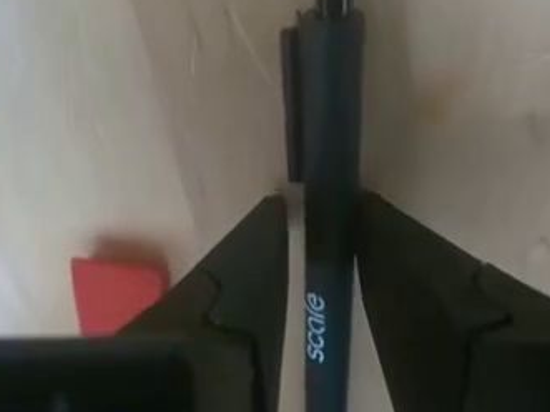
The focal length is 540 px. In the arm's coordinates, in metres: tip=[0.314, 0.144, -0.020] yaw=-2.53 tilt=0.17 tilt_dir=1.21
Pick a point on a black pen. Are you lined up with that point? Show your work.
Black pen: at (323, 147)
Where the gripper would land: (325, 221)
Offset right in the picture ~ -0.001 m
Offset up in the picture ~ 0.024 m
Picture right, in the arm's axes = (cos(yaw), sin(yaw)) = (cos(-2.53), sin(-2.53)) = (-0.819, -0.574)
Picture up, in the arm's axes = (-sin(yaw), cos(yaw)) = (0.574, -0.819)
Move = offset right * picture right + offset up * picture up = -0.001 * (-0.819, -0.574) + 0.024 * (0.574, -0.819) = (0.015, -0.019) m
Target = tip + move = (0.314, 0.144) + (0.015, -0.019) = (0.329, 0.125) m
Distance to move = sqrt(0.015**2 + (-0.019)**2) = 0.024 m
Lined up (within 0.02 m)? 0.024 >= 0.02, so no
